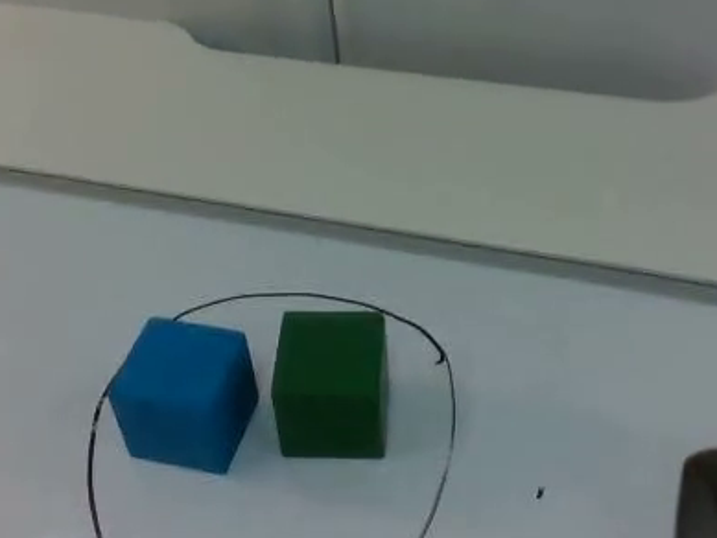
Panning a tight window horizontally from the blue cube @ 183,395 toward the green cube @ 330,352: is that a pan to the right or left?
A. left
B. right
B
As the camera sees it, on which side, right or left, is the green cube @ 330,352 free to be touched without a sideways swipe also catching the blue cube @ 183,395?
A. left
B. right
B
